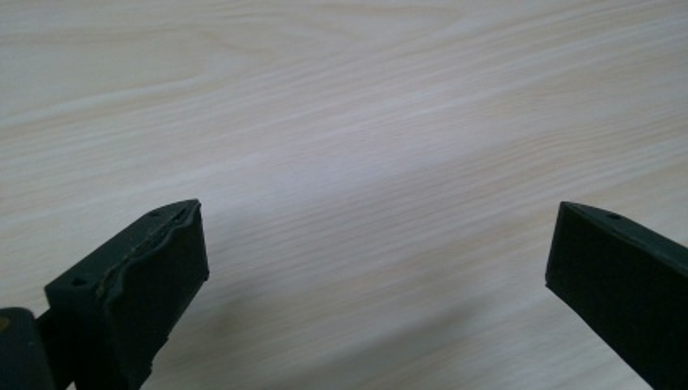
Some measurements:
The spot at (331, 59) lies at roughly 15 cm from the camera.
From the look of it, the spot at (606, 130) is 15 cm from the camera.
The z-distance from the camera to the spot at (576, 223) is 8 cm.
